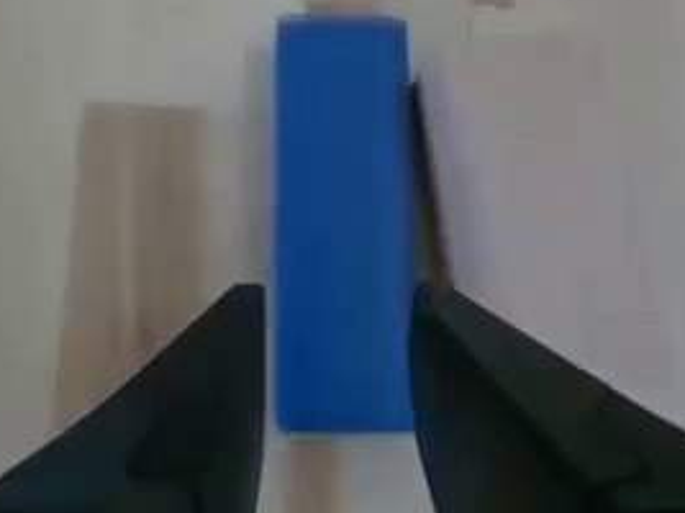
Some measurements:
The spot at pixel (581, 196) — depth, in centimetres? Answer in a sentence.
Along the camera's viewing axis, the spot at pixel (581, 196) is 17.7 centimetres out.
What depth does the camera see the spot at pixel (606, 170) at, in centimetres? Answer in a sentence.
The z-distance from the camera to the spot at pixel (606, 170) is 17.9 centimetres.
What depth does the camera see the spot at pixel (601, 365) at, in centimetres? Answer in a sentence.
The photo places the spot at pixel (601, 365) at a depth of 17.3 centimetres.
